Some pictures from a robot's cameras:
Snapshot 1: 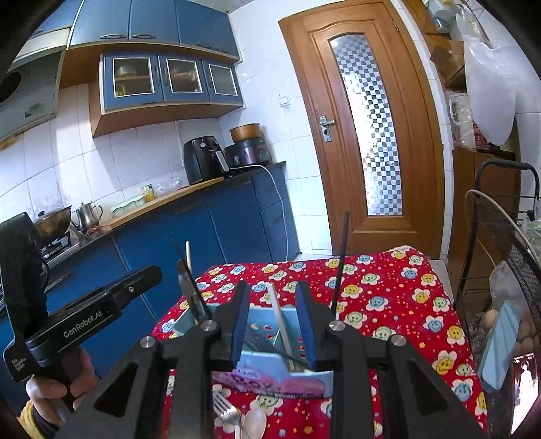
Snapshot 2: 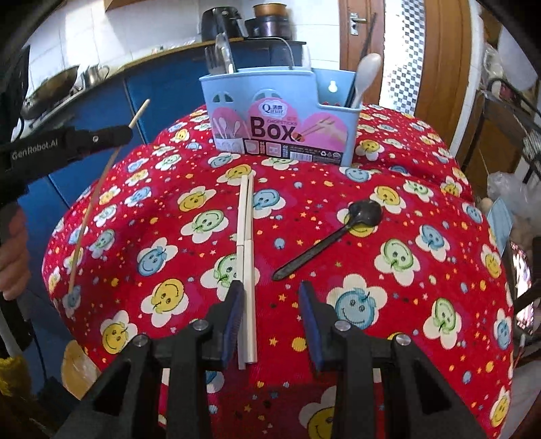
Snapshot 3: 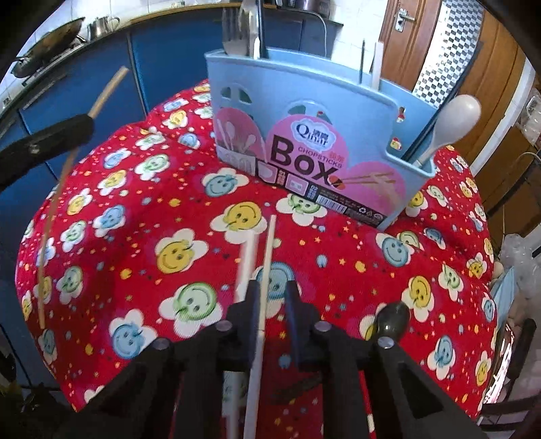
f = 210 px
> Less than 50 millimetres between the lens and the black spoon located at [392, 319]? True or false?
False
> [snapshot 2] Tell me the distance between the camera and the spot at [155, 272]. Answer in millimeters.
148 millimetres
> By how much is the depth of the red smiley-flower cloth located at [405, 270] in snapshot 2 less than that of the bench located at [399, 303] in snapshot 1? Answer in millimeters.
163 millimetres
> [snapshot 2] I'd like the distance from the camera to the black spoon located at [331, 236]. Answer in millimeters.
154 millimetres
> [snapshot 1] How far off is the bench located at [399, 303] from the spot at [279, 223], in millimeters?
1224 millimetres
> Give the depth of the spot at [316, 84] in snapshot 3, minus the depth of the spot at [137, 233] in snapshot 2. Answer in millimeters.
-82 millimetres
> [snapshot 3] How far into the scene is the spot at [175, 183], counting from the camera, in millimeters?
175 millimetres
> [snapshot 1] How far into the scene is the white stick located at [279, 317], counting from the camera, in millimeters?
215 millimetres
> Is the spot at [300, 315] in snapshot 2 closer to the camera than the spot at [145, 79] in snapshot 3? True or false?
True
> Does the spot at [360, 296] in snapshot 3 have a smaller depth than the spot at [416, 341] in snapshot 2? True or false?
False
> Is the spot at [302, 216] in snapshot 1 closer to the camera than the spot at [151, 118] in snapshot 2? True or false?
False
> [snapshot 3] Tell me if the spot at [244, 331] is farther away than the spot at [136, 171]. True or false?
False
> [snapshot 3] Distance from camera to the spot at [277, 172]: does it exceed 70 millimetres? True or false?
True
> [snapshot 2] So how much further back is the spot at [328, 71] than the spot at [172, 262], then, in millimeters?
33 millimetres
